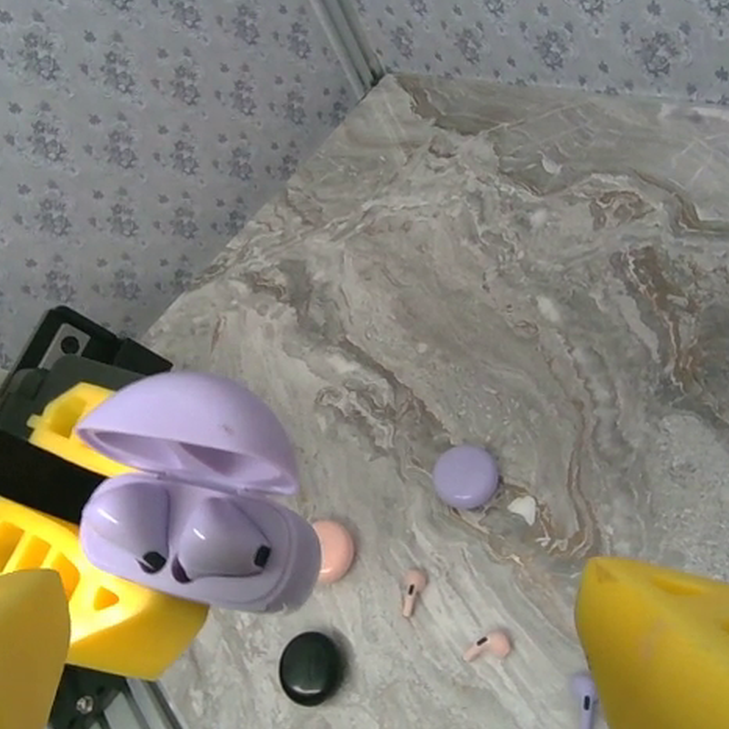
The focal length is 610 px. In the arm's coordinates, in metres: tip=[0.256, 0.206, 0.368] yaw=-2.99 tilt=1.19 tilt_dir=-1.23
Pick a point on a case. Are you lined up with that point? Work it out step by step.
Case: at (280, 571)
Spot straight below the gripper: below the image
Offset right in the image ~ -0.014 m
Offset up in the image ~ 0.009 m
Image right, in the arm's axes = (cos(yaw), sin(yaw)) = (cos(-2.99), sin(-2.99)) = (-0.989, -0.151)
Image up, in the arm's axes = (-sin(yaw), cos(yaw)) = (0.151, -0.989)
Move = offset right * image right + offset up * image up = -0.014 * (-0.989, -0.151) + 0.009 * (0.151, -0.989) = (0.015, -0.007) m
Goal = tip + move = (0.256, 0.206) + (0.015, -0.007) = (0.271, 0.199) m
Length of the move = sqrt(0.015**2 + (-0.007)**2) = 0.017 m
Lined up (within 0.02 m)? 0.017 < 0.02, so yes
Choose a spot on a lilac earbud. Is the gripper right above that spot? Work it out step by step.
Lilac earbud: at (582, 701)
Spot straight below the gripper: below the image
Offset right in the image ~ 0.001 m
Offset up in the image ~ 0.041 m
Image right, in the arm's axes = (cos(yaw), sin(yaw)) = (cos(-2.99), sin(-2.99)) = (-0.989, -0.151)
Image up, in the arm's axes = (-sin(yaw), cos(yaw)) = (0.151, -0.989)
Move = offset right * image right + offset up * image up = 0.001 * (-0.989, -0.151) + 0.041 * (0.151, -0.989) = (0.005, -0.041) m
Goal = tip + move = (0.256, 0.206) + (0.005, -0.041) = (0.261, 0.165) m
Length of the move = sqrt(0.005**2 + (-0.041)**2) = 0.041 m
Lined up (within 0.02 m)? 0.041 >= 0.02, so no
